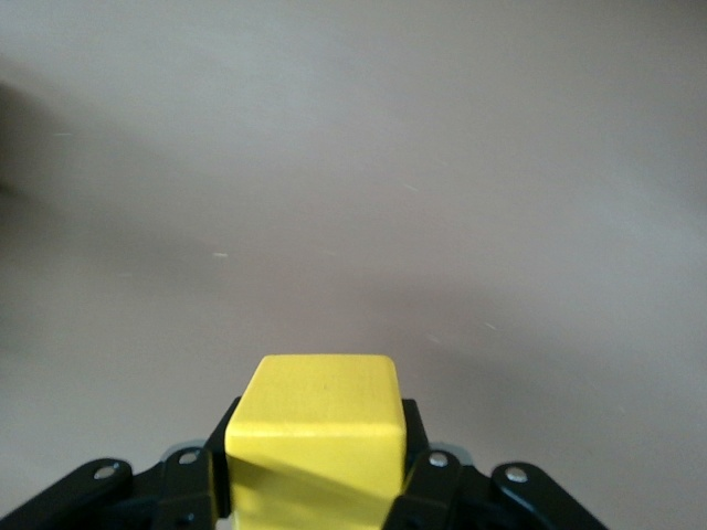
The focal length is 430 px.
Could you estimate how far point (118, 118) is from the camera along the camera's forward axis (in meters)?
0.402

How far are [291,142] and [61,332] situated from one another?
32.0 centimetres

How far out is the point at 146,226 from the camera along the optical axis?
42.0 cm

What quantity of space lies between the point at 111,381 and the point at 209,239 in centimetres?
19.7

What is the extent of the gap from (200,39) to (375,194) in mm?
211

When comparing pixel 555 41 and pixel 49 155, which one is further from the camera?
pixel 49 155

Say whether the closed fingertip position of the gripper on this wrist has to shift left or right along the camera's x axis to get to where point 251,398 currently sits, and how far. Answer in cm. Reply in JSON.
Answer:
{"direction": "left", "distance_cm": 2.3}

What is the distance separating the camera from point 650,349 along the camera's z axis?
1.303 feet

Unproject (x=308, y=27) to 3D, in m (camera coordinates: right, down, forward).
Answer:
(-0.042, -0.210, 0.372)

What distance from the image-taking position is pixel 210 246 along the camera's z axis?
418 millimetres

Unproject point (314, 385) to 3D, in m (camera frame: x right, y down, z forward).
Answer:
(-0.014, 0.040, 0.143)

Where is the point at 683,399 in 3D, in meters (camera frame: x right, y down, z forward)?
(0.311, 0.126, 0.403)

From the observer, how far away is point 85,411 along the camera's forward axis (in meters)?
0.466

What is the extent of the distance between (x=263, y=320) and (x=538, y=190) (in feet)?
0.942

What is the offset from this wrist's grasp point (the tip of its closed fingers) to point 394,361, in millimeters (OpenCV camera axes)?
(49, 34, 258)

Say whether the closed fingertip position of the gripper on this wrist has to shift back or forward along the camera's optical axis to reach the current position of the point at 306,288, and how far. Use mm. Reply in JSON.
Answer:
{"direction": "forward", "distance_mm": 253}

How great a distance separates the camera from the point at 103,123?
0.404 m

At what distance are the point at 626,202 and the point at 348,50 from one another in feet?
0.918

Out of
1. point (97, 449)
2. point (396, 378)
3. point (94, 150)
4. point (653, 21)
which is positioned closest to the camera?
point (396, 378)

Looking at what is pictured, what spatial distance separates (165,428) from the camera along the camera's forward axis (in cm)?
46.2

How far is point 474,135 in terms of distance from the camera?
37.6cm

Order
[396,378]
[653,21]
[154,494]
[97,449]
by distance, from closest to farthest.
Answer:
[154,494] < [396,378] < [653,21] < [97,449]

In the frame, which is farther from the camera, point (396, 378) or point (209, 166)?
point (209, 166)

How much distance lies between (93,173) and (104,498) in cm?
39.8

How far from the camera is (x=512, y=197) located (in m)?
0.383

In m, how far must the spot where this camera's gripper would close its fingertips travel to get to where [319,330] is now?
0.261

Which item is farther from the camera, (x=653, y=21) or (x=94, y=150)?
(x=94, y=150)
